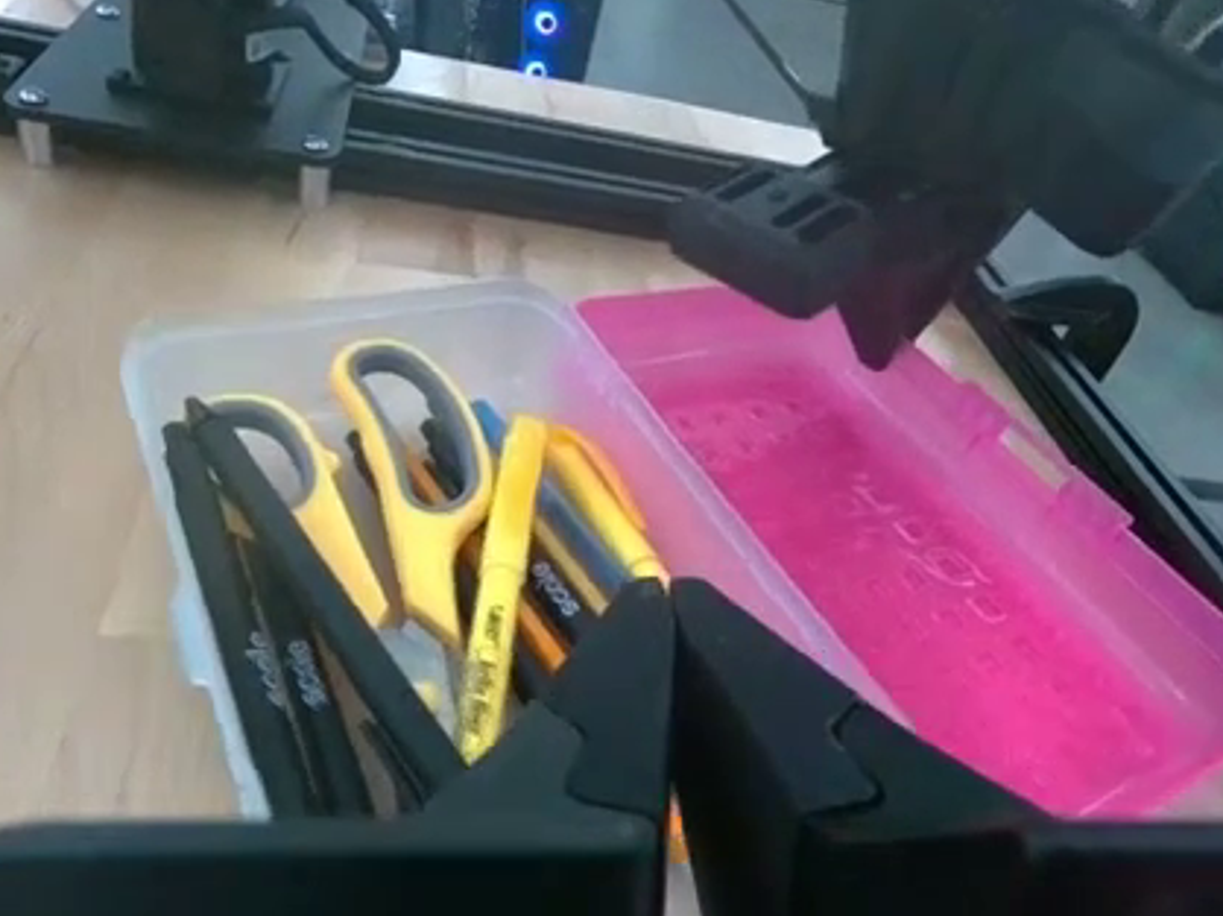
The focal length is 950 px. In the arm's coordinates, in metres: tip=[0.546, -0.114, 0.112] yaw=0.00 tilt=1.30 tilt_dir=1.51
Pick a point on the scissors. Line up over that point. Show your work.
Scissors: at (419, 478)
Where the gripper would land: below the image
Gap right in the image ≈ -0.038 m
Gap up in the image ≈ 0.131 m
Image right, in the arm's axes = (cos(yaw), sin(yaw)) = (cos(0.00), sin(0.00)) = (1.000, 0.000)
Image up, in the arm's axes = (-sin(yaw), cos(yaw)) = (0.000, 1.000)
Move = gap right × image right + gap up × image up = -0.038 × (1.000, 0.000) + 0.131 × (0.000, 1.000) = (-0.038, 0.131) m
New position = tip + move = (0.546, -0.114) + (-0.038, 0.131) = (0.508, 0.017) m
Length of the move = √((-0.038)² + 0.131²) = 0.136 m
Already lined up (within 0.02 m)? 0.136 ≥ 0.02, so no
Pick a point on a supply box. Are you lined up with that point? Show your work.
Supply box: at (528, 507)
Where the gripper would land: below the image
Gap right in the image ≈ -0.008 m
Gap up in the image ≈ 0.121 m
Image right, in the arm's axes = (cos(yaw), sin(yaw)) = (cos(0.00), sin(0.00)) = (1.000, 0.000)
Image up, in the arm's axes = (-sin(yaw), cos(yaw)) = (0.000, 1.000)
Move = gap right × image right + gap up × image up = -0.008 × (1.000, 0.000) + 0.121 × (0.000, 1.000) = (-0.008, 0.121) m
New position = tip + move = (0.546, -0.114) + (-0.008, 0.121) = (0.538, 0.007) m
Length of the move = √((-0.008)² + 0.121²) = 0.121 m
Lined up (within 0.02 m)? 0.121 ≥ 0.02, so no
